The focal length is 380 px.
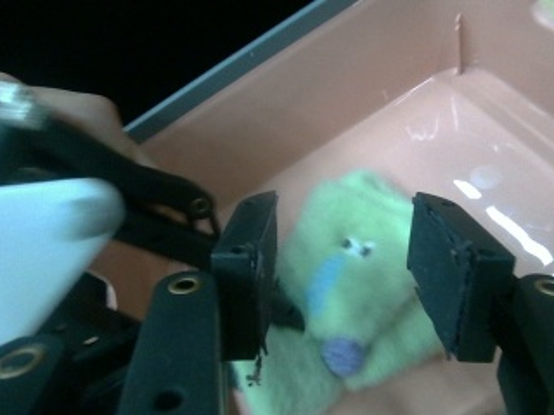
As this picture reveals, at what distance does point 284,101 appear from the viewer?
22.0 centimetres

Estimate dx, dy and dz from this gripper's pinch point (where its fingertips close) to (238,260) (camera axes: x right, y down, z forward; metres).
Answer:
(-0.025, 0.002, -0.038)

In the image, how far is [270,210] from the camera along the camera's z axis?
96mm

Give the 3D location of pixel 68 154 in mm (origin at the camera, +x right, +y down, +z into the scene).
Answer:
(-57, -15, 108)

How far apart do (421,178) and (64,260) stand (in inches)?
6.96

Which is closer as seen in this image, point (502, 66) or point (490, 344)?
point (490, 344)

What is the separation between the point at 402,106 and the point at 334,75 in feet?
0.17

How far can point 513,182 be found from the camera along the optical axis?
185mm

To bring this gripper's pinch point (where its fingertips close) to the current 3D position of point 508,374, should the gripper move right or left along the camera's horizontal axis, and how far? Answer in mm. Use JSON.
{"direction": "right", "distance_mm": 25}

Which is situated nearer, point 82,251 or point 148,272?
point 82,251

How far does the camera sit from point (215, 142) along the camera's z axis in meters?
0.23

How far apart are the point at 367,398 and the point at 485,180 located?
12.6 centimetres

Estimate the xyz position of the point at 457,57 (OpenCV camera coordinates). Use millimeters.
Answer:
(115, -96, 230)

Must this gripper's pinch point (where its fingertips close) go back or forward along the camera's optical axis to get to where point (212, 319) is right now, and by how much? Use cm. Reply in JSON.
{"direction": "back", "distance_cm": 4.8}

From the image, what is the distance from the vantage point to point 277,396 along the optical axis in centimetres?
14.7

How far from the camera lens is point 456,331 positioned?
75 millimetres

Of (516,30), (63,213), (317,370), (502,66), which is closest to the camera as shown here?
(63,213)

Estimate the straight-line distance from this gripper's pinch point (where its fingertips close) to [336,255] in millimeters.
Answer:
45

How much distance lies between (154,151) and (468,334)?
0.19m

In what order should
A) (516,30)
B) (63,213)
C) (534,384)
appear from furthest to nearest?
1. (516,30)
2. (63,213)
3. (534,384)

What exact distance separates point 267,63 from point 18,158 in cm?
13.4

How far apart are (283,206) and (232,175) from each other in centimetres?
3.8

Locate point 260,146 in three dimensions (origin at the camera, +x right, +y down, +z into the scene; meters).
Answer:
(-0.010, -0.038, 0.237)

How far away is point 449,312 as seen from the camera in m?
0.08

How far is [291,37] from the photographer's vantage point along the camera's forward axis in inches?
7.78

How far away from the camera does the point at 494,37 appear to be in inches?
8.02

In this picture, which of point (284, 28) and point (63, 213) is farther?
point (284, 28)
